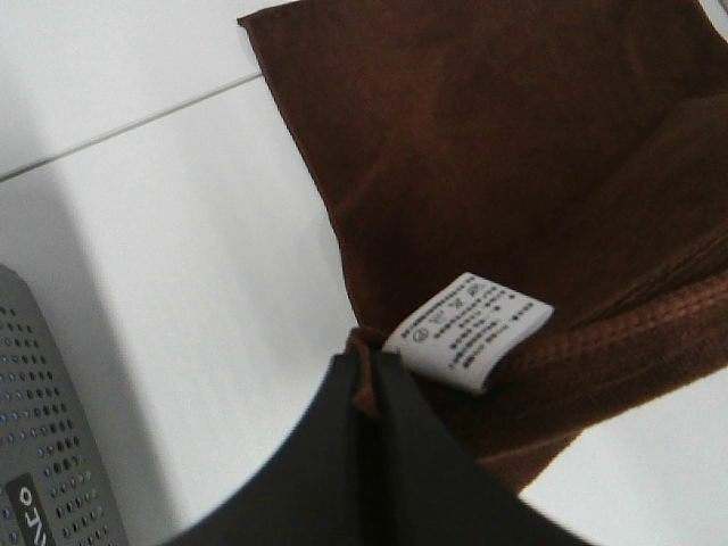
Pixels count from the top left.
What depth would a depth sensor at the camera report for the spot at pixel column 201, row 348 in inches? Just the number. -> 14.3
i need the depth for the spot at pixel column 266, row 501
[inches] Just the number. -> 2.7
What depth does the camera see the spot at pixel column 473, row 251 at in inches? Just the number. -> 14.6
camera to the spot at pixel column 320, row 142 distance pls
[inches] Just the number. -> 15.3
Is the spot at pixel column 466, row 205 at less than 9.5 in from the camera? Return a boolean. -> False
Give an estimate of the distance between the spot at pixel column 320, row 142 and the spot at pixel column 93, row 278. [inches] Just the number. -> 6.8
Give the 3D distance separating the spot at pixel column 466, row 205 and the spot at pixel column 473, row 251. [inches] Just the number. -> 1.3
What's the camera's distance to the spot at pixel column 174, row 214 in inches? Just the number. -> 14.9
